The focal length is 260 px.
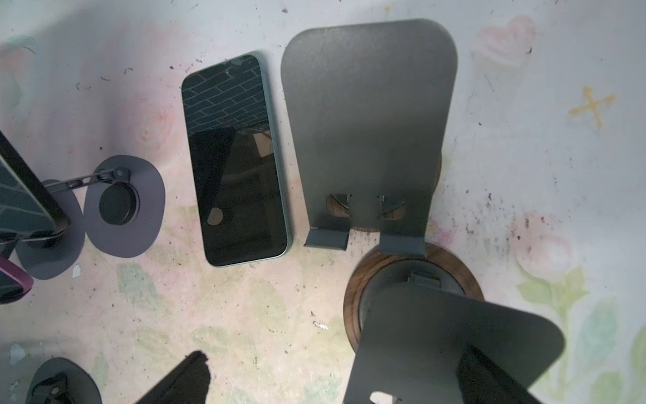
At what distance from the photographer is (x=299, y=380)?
0.187 metres

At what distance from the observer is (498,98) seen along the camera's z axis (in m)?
0.176

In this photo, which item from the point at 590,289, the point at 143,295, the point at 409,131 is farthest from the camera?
the point at 143,295

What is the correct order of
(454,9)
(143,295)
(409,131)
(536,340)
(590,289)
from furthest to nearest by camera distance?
(143,295)
(454,9)
(590,289)
(409,131)
(536,340)

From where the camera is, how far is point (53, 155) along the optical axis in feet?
0.823

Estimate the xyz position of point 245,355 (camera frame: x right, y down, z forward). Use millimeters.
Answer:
(-61, 113, 197)

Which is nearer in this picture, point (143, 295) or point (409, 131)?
point (409, 131)

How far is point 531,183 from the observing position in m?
0.168

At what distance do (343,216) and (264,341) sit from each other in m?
0.119

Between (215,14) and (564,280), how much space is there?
32.1 centimetres

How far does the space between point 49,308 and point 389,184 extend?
1.060ft

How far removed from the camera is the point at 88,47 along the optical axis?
0.252 meters

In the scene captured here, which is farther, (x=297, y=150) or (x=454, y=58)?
(x=297, y=150)

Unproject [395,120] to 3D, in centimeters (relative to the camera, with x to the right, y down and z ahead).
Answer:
(3.1, -3.2, 11.0)

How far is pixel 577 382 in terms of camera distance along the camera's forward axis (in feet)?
0.501

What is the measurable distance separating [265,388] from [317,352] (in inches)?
1.98

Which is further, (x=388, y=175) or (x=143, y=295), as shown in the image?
(x=143, y=295)

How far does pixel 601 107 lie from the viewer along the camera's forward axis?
16.4cm

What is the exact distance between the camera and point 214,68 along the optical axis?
21.1cm

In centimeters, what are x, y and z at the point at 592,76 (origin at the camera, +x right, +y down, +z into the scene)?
(17.5, -7.7, 16.6)

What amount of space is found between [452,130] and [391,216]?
0.276 ft

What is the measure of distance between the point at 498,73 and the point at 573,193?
0.292 ft

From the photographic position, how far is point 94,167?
0.240 metres
